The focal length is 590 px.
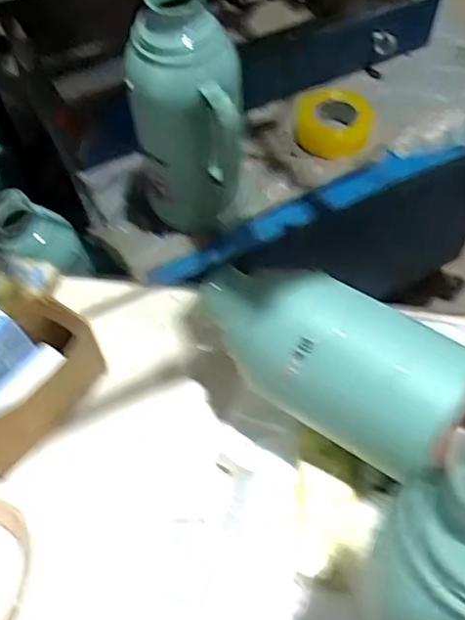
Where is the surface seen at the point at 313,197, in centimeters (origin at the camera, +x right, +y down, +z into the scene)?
(13.3, -18.7, 96.2)

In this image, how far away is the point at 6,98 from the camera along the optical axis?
143.2 cm

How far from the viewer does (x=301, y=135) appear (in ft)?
3.380

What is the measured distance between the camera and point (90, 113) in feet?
3.067

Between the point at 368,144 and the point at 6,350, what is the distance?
0.699m

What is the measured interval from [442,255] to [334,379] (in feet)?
3.488

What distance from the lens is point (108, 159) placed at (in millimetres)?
1002

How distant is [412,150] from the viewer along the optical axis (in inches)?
40.52

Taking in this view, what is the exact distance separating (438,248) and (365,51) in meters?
0.590

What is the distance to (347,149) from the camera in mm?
1028

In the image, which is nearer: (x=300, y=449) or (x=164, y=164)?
(x=300, y=449)

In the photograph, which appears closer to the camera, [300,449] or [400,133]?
[300,449]

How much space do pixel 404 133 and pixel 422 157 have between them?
0.057 metres

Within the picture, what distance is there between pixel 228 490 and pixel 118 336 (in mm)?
270

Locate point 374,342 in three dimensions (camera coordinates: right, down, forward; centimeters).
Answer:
(14.4, 3.3, 59.3)

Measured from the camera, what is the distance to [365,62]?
1.128 metres

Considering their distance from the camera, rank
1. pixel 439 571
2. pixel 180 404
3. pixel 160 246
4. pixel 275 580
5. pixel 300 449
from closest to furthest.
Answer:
pixel 439 571 → pixel 275 580 → pixel 300 449 → pixel 180 404 → pixel 160 246

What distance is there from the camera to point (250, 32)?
1.003 meters

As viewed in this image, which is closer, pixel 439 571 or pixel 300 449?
pixel 439 571

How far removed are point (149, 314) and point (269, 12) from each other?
1.847ft

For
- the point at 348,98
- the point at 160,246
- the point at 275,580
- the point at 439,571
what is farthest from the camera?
the point at 348,98

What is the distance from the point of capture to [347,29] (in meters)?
1.000

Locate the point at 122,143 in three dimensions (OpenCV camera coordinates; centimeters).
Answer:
(-18.4, -27.8, 97.1)
